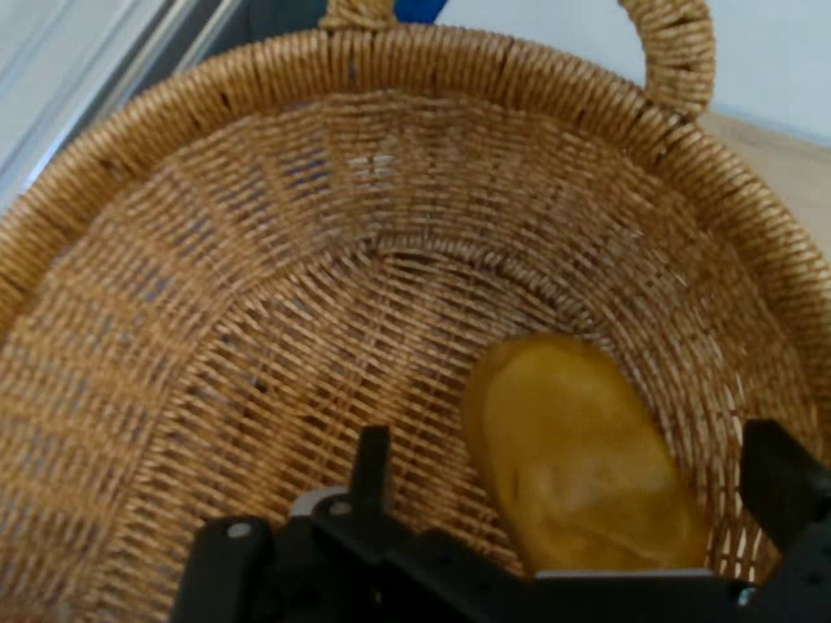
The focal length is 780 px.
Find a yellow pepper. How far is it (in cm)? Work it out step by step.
Pixel: (578, 454)
Opposite edges: (497, 508), (657, 428)
Size in the image = sqrt((657 - 497)^2 + (508 - 428)^2) = 179 px
Actual size ≈ 5.2 cm
Depth = focal length * actual size / size in the image = 780 * 5.2 / 179 = 22.7 cm
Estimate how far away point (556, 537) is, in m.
0.21
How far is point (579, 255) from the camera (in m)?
0.27
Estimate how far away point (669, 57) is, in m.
0.20
